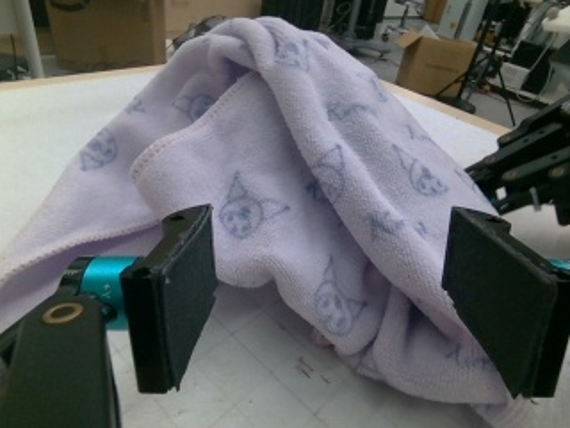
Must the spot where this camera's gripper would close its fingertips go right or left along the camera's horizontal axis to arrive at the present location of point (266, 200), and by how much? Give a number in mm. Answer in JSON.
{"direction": "left", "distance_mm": 19}

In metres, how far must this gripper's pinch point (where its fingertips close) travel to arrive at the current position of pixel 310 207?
0.047

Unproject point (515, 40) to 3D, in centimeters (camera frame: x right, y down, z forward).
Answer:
(169.4, -127.5, 278.2)

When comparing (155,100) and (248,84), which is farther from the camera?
(155,100)

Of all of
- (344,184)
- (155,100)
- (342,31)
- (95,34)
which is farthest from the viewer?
(342,31)

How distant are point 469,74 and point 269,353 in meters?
2.853

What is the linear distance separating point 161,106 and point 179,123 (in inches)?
0.51

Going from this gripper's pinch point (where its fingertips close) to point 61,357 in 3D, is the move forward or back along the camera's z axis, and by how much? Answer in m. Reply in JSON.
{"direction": "back", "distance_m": 0.058}

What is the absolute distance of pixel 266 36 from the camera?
16.5 centimetres

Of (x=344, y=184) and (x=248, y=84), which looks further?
(x=248, y=84)

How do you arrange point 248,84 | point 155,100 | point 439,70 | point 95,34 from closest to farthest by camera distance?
point 248,84 < point 155,100 < point 95,34 < point 439,70

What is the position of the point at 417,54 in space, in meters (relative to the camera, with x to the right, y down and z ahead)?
(0.893, -1.071, 2.570)

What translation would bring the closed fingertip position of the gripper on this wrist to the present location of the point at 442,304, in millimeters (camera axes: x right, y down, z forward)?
(38, 21, 6)

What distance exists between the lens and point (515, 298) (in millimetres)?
70

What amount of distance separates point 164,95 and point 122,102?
18.1cm

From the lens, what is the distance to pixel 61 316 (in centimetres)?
6.3

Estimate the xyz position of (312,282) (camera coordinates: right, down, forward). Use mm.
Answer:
(11, 26, 148)

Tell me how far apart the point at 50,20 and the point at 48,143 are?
2.127 m

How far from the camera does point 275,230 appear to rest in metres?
0.149

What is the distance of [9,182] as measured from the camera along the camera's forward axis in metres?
0.231

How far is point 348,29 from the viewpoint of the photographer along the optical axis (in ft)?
10.994

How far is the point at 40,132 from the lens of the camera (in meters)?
0.283

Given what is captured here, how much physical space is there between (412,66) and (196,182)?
2816 millimetres

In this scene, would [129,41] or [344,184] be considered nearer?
[344,184]

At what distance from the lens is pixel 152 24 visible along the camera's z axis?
6.481 ft

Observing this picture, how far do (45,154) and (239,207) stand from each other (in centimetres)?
18.5

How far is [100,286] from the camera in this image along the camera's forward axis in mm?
75
